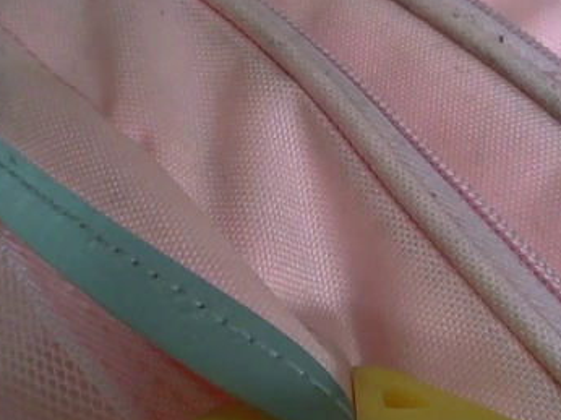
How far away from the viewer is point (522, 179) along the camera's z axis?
112 millimetres

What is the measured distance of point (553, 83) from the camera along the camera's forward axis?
114mm

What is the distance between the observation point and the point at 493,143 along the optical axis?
11.5 centimetres

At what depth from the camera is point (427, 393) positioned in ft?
0.267

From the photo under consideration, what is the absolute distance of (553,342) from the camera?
9.5cm

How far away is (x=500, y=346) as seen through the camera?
0.098m

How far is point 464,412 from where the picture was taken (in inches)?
2.99

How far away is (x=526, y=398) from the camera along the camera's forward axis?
9.5 cm

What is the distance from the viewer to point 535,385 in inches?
3.75
